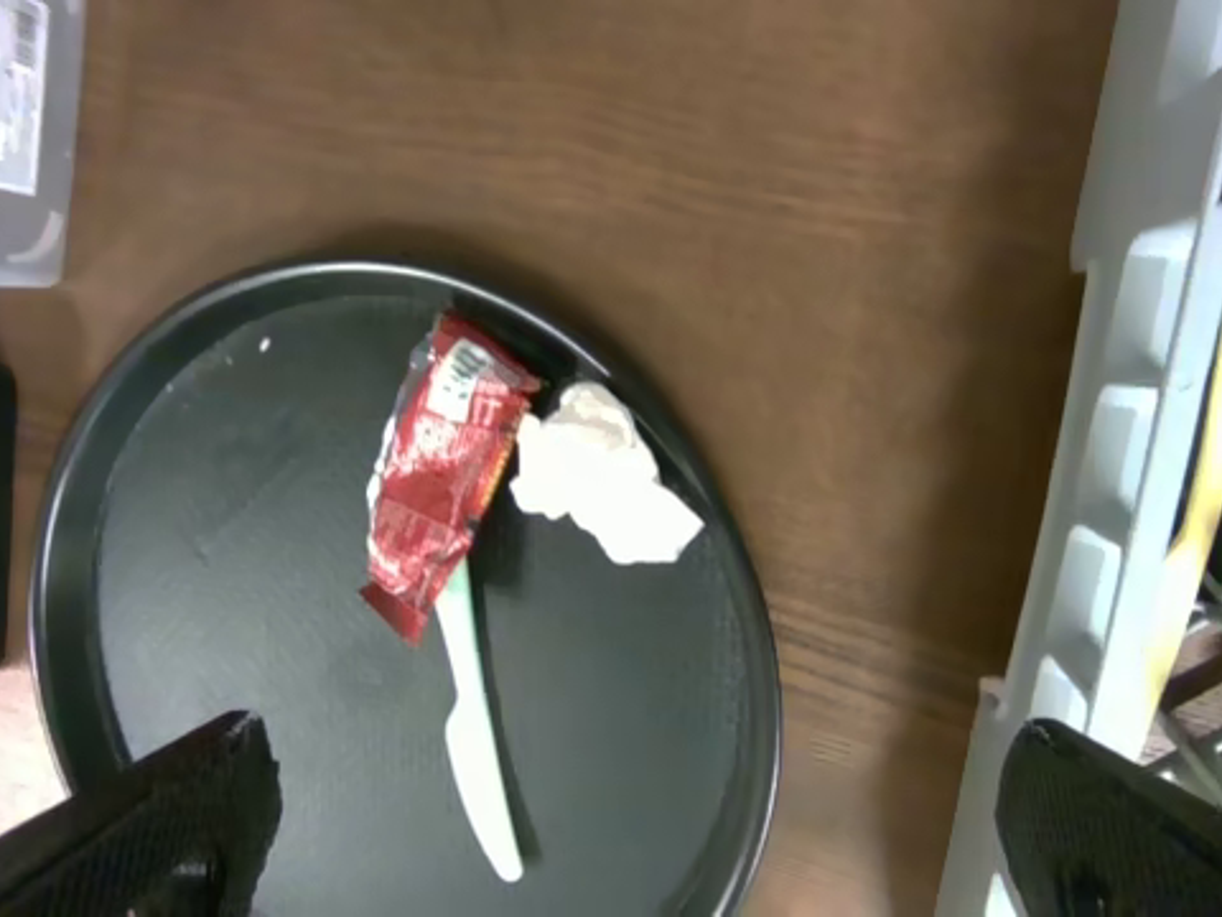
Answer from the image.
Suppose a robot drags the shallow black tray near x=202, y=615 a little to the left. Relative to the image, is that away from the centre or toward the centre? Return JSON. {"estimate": "away from the centre"}
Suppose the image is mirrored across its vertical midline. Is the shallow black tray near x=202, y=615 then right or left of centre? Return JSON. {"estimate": "right"}
